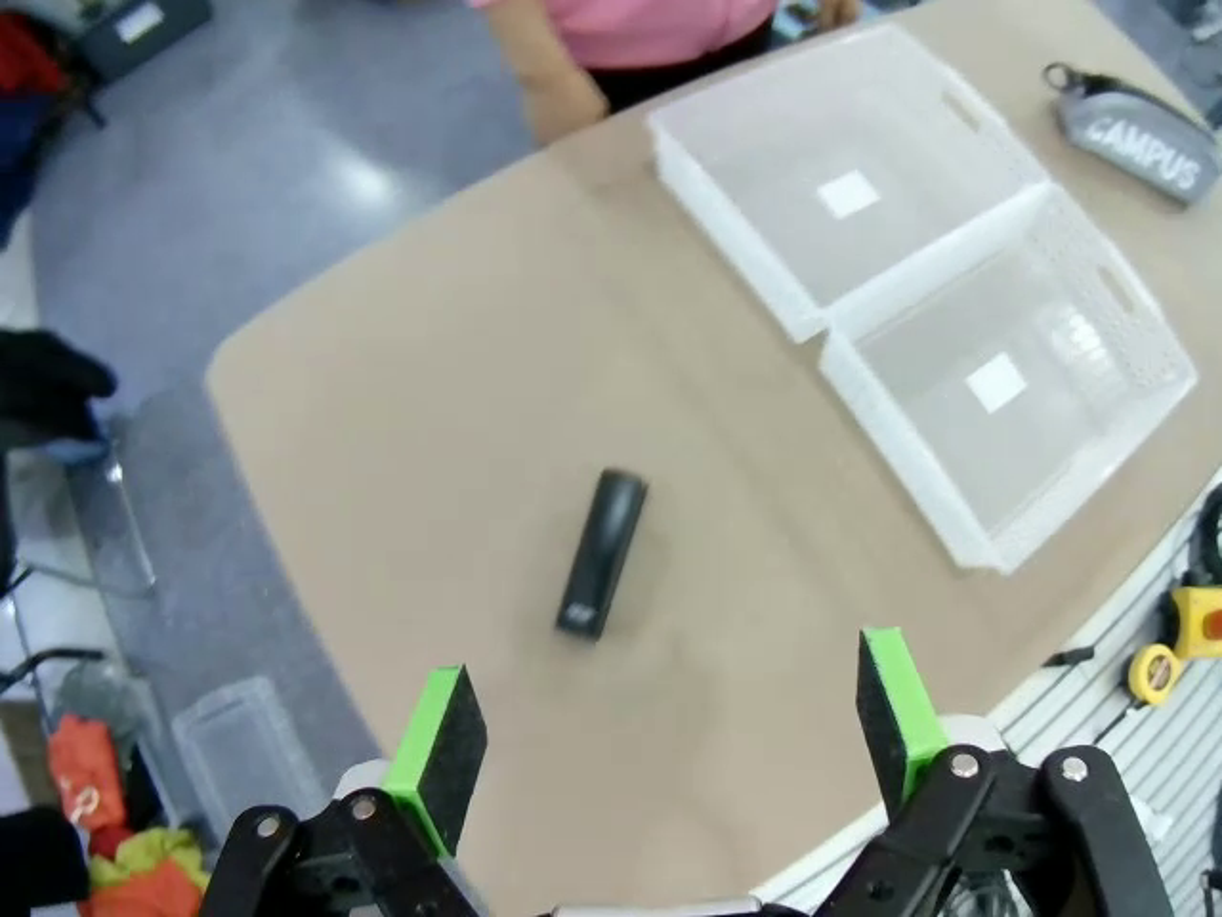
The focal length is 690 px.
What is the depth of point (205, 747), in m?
1.28
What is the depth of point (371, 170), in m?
1.65
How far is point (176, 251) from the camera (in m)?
1.61
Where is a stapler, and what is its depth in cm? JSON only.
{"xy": [602, 554], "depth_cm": 44.7}
